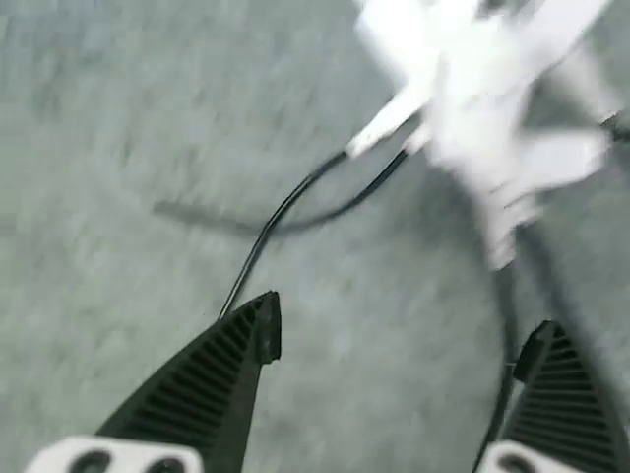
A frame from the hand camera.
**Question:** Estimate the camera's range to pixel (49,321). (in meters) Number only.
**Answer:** 0.204

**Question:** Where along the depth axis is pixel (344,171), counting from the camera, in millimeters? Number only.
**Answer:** 207

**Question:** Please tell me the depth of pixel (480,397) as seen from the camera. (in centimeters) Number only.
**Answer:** 23.3

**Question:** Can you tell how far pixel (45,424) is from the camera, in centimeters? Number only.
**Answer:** 21.2

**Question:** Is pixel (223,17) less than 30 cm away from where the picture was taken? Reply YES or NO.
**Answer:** YES

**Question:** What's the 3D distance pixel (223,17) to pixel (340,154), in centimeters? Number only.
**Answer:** 7.7

